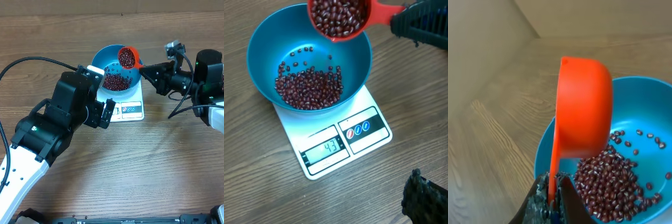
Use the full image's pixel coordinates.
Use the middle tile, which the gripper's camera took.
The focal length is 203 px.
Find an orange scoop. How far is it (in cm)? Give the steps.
Pixel: (339, 17)
Opposite edges: (311, 20), (388, 20)
Size in the image = 388 - 311 = 77 px
Physical size ~ 7.2 cm
Depth = focal length * physical size / size in the image = 203 * 7.2 / 77 = 19.0 cm
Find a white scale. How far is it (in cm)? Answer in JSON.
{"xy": [295, 124], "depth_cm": 32.2}
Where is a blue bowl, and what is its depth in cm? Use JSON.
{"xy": [261, 56], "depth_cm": 30.1}
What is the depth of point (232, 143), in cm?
33.5
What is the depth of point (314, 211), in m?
0.301
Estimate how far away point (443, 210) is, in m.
0.071
